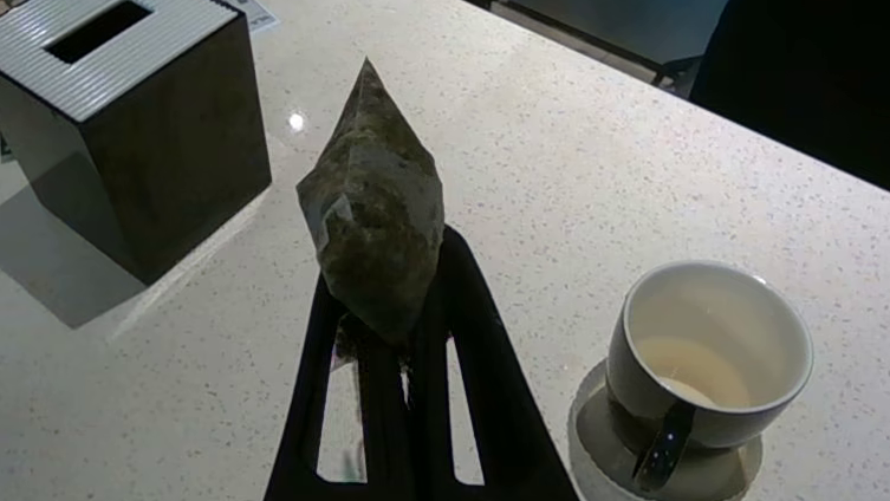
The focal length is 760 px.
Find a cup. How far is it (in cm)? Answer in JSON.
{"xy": [712, 352], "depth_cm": 41.1}
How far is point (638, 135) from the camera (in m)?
0.599
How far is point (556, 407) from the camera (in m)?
0.461
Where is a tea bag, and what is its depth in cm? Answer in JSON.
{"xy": [370, 187], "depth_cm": 9.5}
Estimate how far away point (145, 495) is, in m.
0.446
